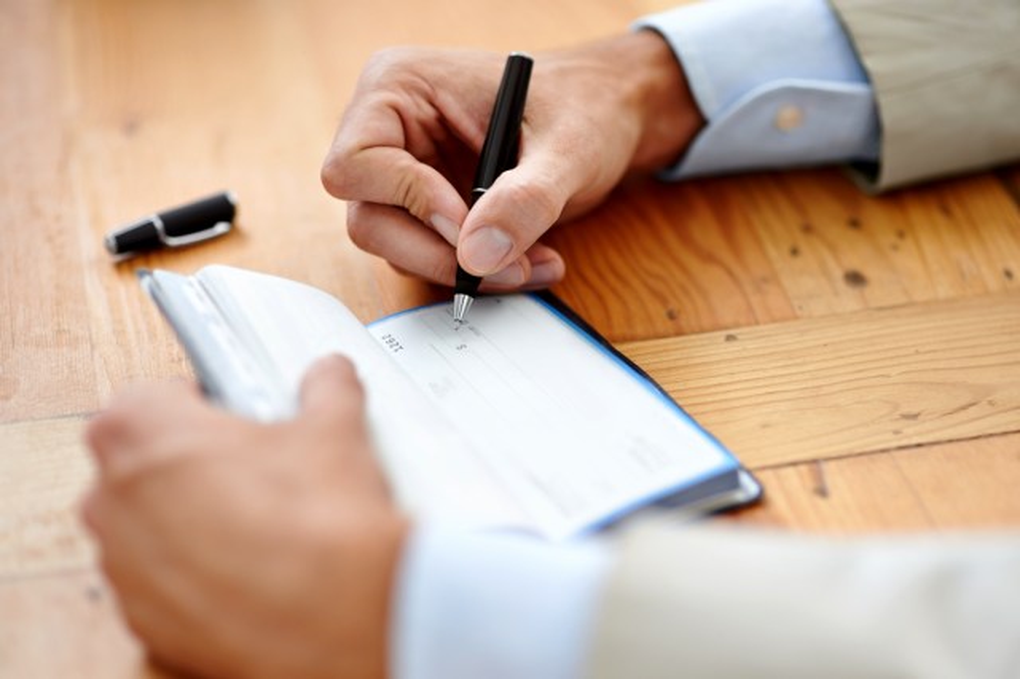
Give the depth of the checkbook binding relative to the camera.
Roughly 60 cm from the viewpoint.
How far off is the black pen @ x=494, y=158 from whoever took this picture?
66 cm from the camera.
